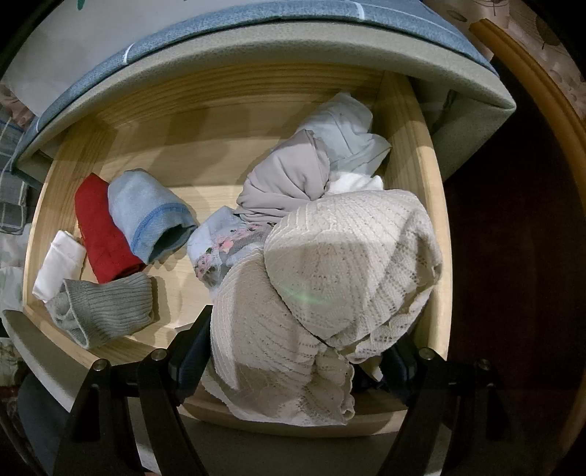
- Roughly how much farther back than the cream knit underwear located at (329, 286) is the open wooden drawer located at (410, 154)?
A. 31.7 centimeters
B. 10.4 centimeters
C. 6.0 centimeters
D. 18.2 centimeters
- C. 6.0 centimeters
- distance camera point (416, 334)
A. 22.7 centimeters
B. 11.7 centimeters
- B. 11.7 centimeters
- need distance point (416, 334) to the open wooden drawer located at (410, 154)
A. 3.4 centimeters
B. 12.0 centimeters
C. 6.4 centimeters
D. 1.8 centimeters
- B. 12.0 centimeters
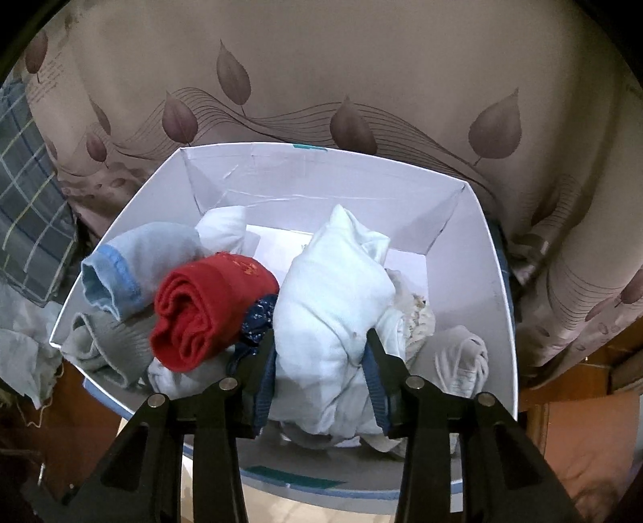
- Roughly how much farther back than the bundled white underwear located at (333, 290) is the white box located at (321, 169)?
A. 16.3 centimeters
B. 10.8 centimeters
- B. 10.8 centimeters
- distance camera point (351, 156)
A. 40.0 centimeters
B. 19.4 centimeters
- B. 19.4 centimeters
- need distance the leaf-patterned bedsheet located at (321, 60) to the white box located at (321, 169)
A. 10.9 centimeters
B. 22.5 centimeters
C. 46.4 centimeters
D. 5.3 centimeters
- A. 10.9 centimeters
